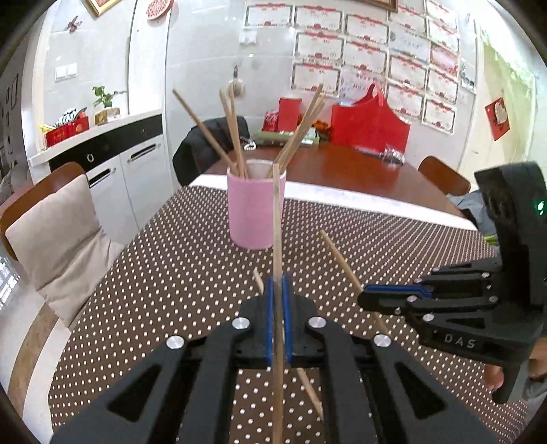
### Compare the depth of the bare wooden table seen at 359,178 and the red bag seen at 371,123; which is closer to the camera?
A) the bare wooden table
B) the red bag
A)

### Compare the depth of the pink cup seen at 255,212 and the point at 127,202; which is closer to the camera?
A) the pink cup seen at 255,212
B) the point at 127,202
A)

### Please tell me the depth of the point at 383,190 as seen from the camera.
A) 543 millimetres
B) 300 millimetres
A)

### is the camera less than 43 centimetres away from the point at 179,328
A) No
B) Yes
B)

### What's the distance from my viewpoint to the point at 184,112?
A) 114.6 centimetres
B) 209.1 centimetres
A)

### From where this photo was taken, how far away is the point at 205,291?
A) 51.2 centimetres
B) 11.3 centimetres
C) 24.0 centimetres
C)

